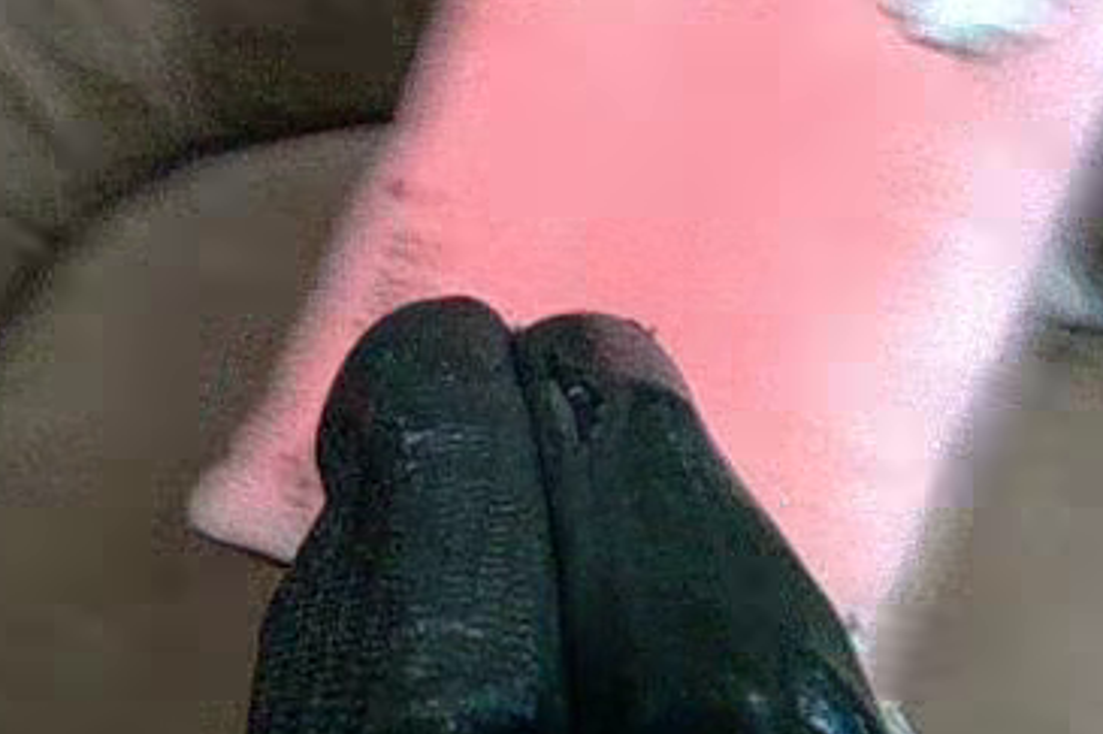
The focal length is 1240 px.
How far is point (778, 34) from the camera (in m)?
0.46
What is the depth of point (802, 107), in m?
0.45
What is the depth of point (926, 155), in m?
0.44
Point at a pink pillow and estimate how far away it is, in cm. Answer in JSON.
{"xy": [811, 25], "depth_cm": 45.4}
